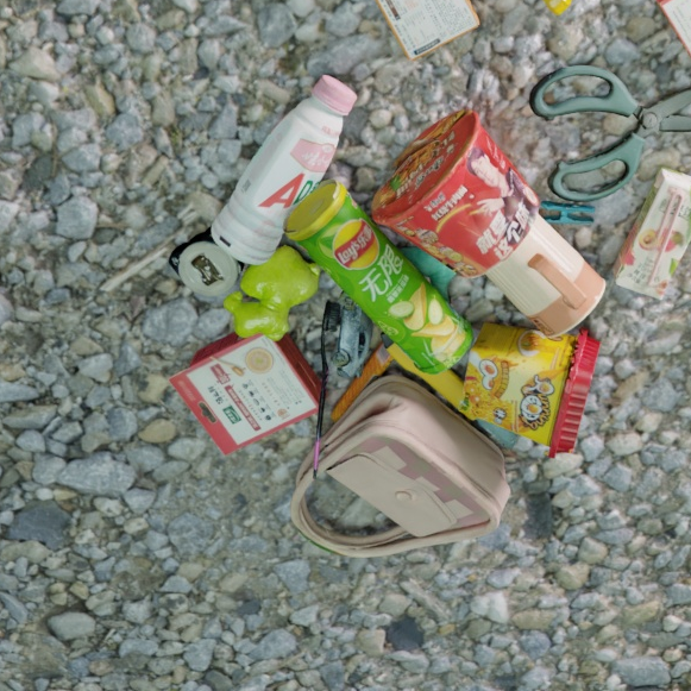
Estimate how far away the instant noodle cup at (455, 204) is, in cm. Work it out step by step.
Edge pixels: (408, 143), (497, 264)
Actual span across the view ≈ 14.2 cm
Span in pixels = √((497 - 408)² + (264 - 143)²) = 150 px
Focal length ≈ 1090 px
Distance = focal length · actual span / span in pixels = 1090 · 14.2 / 150 = 103.2 cm
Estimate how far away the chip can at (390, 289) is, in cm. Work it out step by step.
Edge pixels: (302, 199), (461, 358)
Actual span across the view ≈ 22.0 cm
Span in pixels = √((461 - 302)² + (358 - 199)²) = 225 px
Distance = focal length · actual span / span in pixels = 1090 · 22.0 / 225 = 106.6 cm
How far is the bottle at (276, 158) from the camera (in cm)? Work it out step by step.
Edge pixels: (343, 83), (230, 255)
Actual span across the view ≈ 20.1 cm
Span in pixels = √((343 - 230)² + (255 - 83)²) = 206 px
Distance = focal length · actual span / span in pixels = 1090 · 20.1 / 206 = 106.4 cm
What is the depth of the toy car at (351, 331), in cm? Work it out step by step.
Edge pixels: (356, 304), (349, 378)
Actual span across the view ≈ 7.8 cm
Span in pixels = √((356 - 349)² + (378 - 304)²) = 74 px
Distance = focal length · actual span / span in pixels = 1090 · 7.8 / 74 = 114.9 cm
